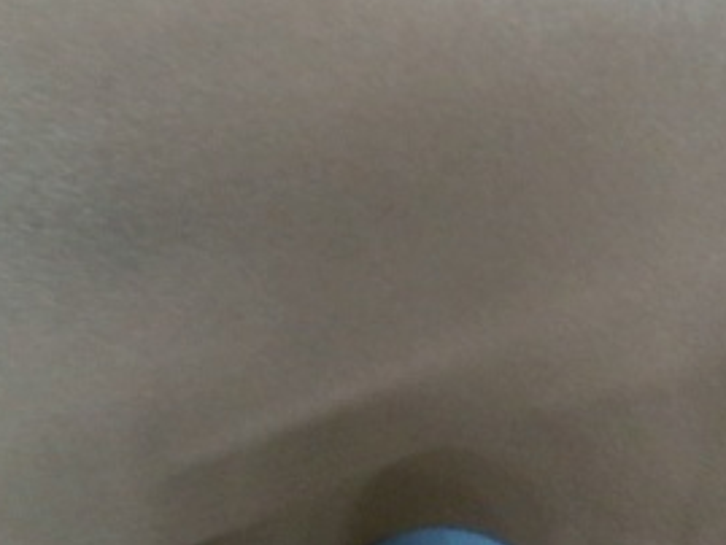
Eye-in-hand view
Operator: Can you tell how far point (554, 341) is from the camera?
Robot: Estimated at 14 cm.
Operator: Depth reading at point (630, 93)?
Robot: Depth: 13 cm.
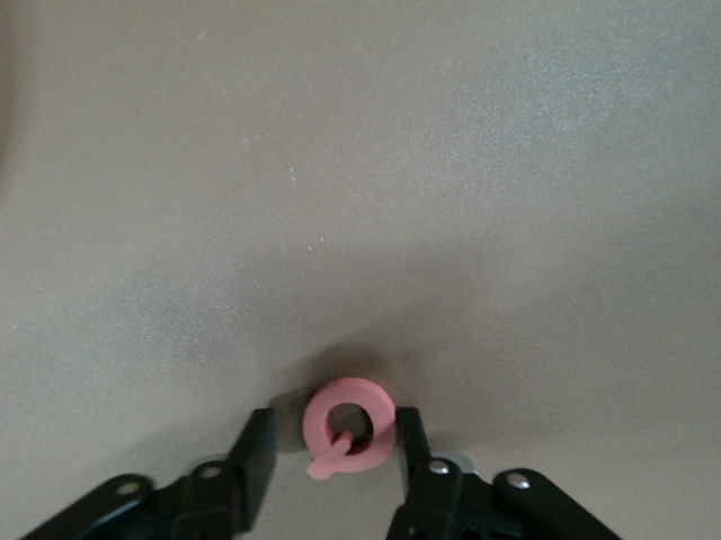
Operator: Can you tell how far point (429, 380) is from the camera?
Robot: Estimated at 15 cm.
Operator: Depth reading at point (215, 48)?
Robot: Depth: 15 cm.
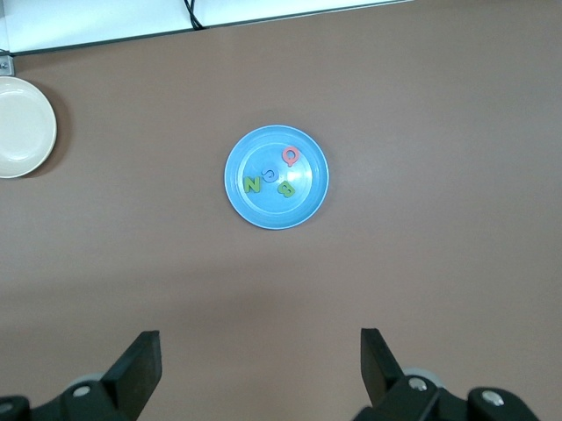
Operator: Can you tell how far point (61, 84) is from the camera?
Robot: Estimated at 68 cm.
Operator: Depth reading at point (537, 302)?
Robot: Depth: 65 cm.
